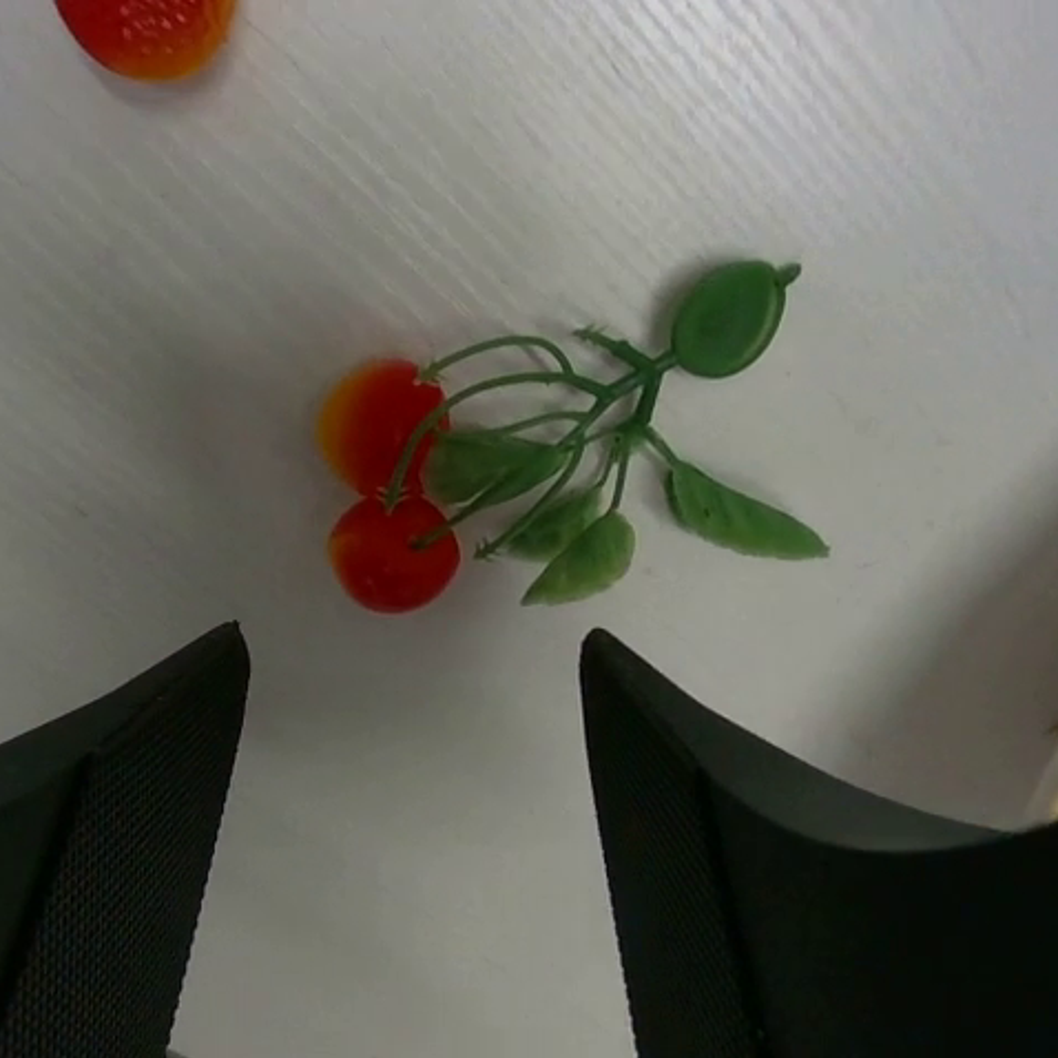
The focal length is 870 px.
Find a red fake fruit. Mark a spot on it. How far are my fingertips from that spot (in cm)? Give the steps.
Where the fingertips would meet: at (410, 641), depth ≈ 14.9 cm
Red fake fruit: at (390, 574), depth ≈ 17.2 cm
Forward = object depth - fingertip depth = 17.2 - 14.9 = 2.3 cm
Right of the fingertips ≈ -0.5 cm
Down from the fingertips ≈ -1.1 cm
Distance = sqrt(forward^2 + right^2 + down^2) = sqrt(2.3^2 + (-0.5)^2 + (-1.1)^2) = 2.6 cm
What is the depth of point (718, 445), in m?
0.175
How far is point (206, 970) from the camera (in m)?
0.243
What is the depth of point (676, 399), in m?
0.170
